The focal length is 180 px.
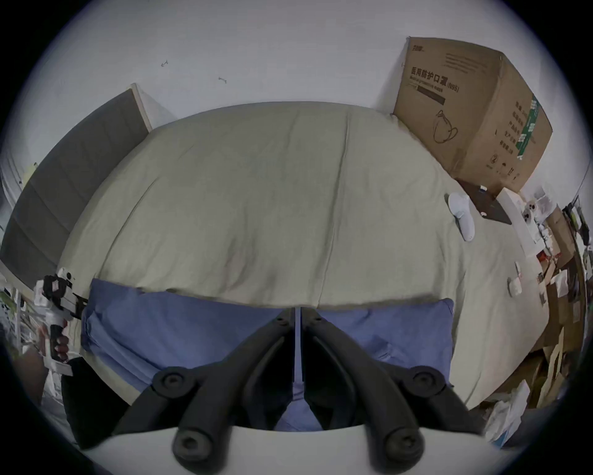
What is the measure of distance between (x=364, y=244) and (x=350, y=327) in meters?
0.131

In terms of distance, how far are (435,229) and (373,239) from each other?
0.156 metres

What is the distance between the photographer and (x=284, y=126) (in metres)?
0.514

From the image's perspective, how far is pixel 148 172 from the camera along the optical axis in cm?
41.5

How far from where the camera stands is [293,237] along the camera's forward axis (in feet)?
0.901

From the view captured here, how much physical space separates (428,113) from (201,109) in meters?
1.141

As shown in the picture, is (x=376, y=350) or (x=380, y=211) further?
(x=380, y=211)

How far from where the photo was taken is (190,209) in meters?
0.310

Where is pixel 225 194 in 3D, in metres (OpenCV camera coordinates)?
(-0.144, -0.087, 0.329)

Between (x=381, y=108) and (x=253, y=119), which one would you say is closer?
(x=253, y=119)

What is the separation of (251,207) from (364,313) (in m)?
0.253

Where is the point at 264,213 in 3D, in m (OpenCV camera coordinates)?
(-0.056, -0.042, 0.301)

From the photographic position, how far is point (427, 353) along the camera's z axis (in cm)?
16.7

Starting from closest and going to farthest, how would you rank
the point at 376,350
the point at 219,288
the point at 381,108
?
the point at 376,350 → the point at 219,288 → the point at 381,108

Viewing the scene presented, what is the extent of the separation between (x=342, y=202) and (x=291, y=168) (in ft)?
0.471

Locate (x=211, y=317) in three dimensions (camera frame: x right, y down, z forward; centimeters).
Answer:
(-11.4, 10.7, 20.2)

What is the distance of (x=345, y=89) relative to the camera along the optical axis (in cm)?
66.0

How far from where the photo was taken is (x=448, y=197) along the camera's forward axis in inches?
13.42

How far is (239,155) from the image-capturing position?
1.349 feet

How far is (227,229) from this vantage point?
283 millimetres

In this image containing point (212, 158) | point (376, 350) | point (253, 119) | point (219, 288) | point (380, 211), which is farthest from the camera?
point (253, 119)

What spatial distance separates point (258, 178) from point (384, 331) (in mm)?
355

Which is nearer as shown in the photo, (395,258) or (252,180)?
(395,258)
